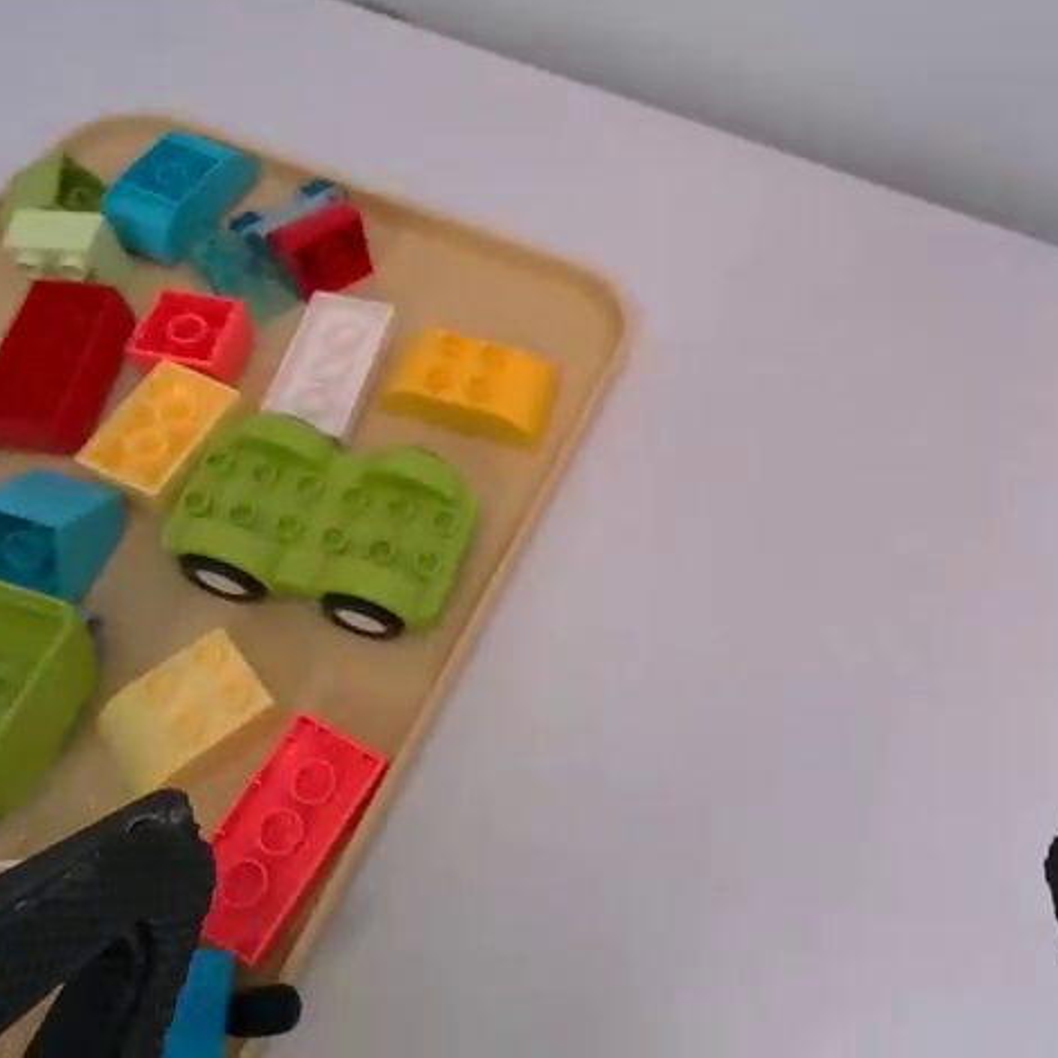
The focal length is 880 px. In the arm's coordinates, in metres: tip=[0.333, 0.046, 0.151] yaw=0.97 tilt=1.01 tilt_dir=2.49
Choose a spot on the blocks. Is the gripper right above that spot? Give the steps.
Blocks: pixel (298, 825)
Where the gripper would land: (576, 979)
Offset right in the image ≈ -0.083 m
Offset up in the image ≈ 0.039 m
Image right, in the arm's axes = (cos(yaw), sin(yaw)) = (cos(0.97), sin(0.97)) = (0.565, 0.825)
Image up, in the arm's axes = (-sin(yaw), cos(yaw)) = (-0.825, 0.565)
Move = offset right * image right + offset up * image up = -0.083 * (0.565, 0.825) + 0.039 * (-0.825, 0.565) = (-0.079, -0.046) m
Goal = tip + move = (0.333, 0.046) + (-0.079, -0.046) = (0.254, 0.000) m
Length of the move = sqrt((-0.079)^2 + (-0.046)^2) = 0.091 m
Lined up (within 0.02 m)? 0.091 >= 0.02, so no
